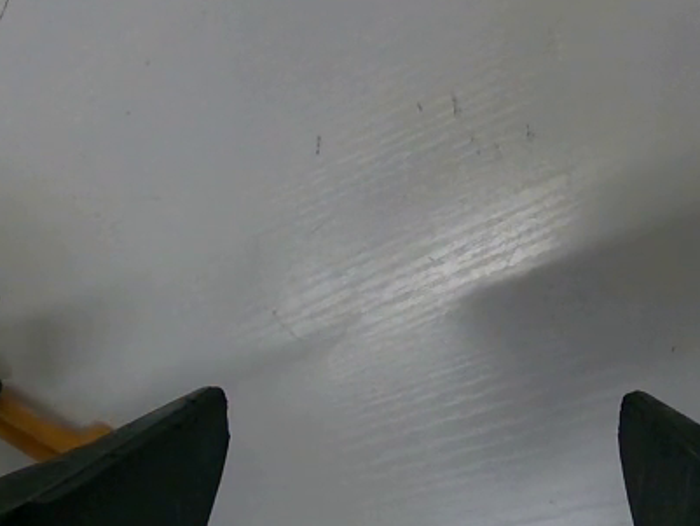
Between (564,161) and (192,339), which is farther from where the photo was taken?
(192,339)

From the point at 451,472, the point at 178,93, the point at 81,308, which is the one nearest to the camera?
the point at 451,472

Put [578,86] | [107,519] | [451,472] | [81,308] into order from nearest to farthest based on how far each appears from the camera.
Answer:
[107,519]
[578,86]
[451,472]
[81,308]

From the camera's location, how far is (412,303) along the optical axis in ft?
0.679

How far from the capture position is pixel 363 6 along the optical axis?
8.01 inches

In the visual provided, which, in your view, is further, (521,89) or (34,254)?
(34,254)

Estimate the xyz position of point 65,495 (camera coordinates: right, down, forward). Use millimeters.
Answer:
(-37, 30, 92)

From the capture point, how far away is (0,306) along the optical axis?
304 millimetres

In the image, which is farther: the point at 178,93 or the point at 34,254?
the point at 34,254

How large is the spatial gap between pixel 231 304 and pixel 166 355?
0.124ft

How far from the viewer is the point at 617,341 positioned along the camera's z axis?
17.7cm

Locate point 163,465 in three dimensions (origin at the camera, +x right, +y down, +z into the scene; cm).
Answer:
(-3.2, 3.5, 12.0)

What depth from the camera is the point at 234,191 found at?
0.771ft

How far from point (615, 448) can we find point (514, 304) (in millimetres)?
49

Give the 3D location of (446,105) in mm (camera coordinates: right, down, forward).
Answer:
(27, -44, 194)

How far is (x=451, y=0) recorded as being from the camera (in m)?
0.190

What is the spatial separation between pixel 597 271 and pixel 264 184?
0.360 feet

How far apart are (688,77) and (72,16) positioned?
20.8 centimetres

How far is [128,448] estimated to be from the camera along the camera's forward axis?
110 millimetres

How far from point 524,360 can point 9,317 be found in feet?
0.721

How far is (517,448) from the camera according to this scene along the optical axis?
0.195m

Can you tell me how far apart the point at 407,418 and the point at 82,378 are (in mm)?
143

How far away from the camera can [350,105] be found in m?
0.210
